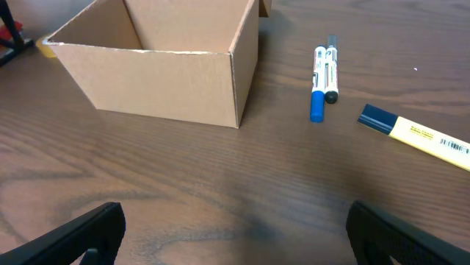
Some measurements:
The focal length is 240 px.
What advance is still needed to bring the fingertips level with the blue-capped marker near (317, 102)? Give it in cm. Digits only.
=> 18.9
How far must the jaws travel forward to reach the level of the highlighter near (441, 146)? Give it in cm. Digits only.
=> 12.9
What lateral offset do the fingertips have to make up to be aligned with the highlighter near (441, 146)? Give it in cm. Digits only. Count left as positive.
=> -19.9
does the gripper's pointing line pass within 5 cm of the blue-capped marker near (317, 102)
=> Nope
